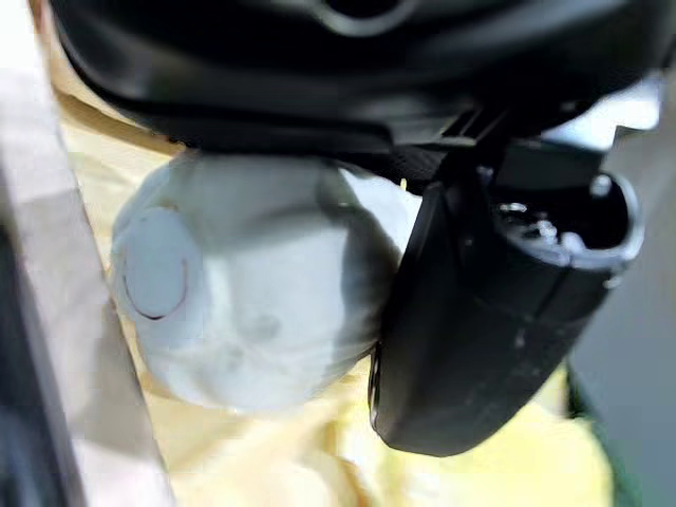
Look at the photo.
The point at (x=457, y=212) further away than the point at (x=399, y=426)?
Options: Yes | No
No
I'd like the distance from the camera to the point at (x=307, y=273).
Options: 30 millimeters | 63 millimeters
63 millimeters
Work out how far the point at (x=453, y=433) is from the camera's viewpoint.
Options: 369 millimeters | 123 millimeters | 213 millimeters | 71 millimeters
71 millimeters
